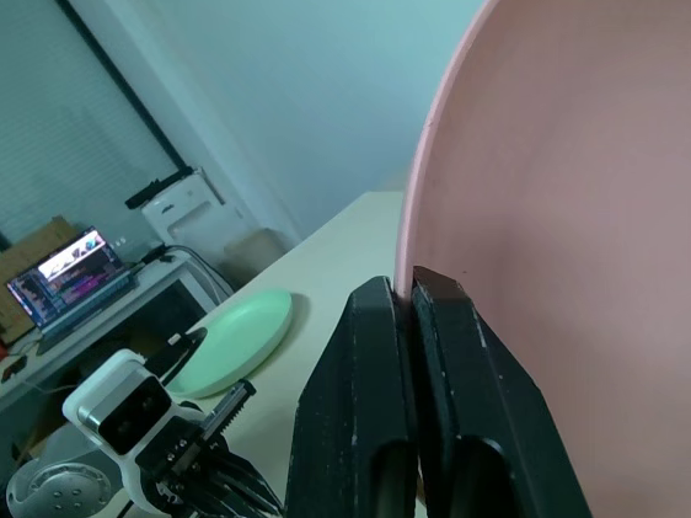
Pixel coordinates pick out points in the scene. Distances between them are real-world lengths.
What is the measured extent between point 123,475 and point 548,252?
286mm

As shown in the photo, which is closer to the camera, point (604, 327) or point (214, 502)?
point (604, 327)

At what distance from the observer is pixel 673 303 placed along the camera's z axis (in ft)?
0.410

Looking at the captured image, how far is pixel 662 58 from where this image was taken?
126mm

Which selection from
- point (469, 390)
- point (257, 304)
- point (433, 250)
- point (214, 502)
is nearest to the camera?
point (469, 390)

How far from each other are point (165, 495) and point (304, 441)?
0.925ft

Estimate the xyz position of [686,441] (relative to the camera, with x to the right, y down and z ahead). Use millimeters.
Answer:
(87, 47, 121)

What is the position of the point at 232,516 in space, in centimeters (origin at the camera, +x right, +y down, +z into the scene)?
(-6.9, 15.7, 29.6)

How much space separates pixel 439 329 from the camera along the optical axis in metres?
0.071

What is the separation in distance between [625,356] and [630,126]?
60mm

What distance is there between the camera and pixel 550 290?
0.389ft

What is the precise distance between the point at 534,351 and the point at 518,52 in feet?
0.226

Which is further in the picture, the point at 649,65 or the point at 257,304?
the point at 257,304

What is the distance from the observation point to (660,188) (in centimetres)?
12.6

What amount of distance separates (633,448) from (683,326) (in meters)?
0.035

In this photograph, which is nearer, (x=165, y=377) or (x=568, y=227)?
(x=568, y=227)

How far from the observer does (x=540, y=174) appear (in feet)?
0.390

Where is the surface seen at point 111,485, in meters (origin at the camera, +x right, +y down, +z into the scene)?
(-0.170, 0.165, 0.352)

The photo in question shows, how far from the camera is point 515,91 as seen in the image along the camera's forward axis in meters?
0.109

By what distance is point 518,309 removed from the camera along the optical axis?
0.380 feet

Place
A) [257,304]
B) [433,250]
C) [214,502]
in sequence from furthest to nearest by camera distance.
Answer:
[257,304], [214,502], [433,250]

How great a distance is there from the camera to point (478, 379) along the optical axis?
6.4 cm

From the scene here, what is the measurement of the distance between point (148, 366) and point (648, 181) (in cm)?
33.6
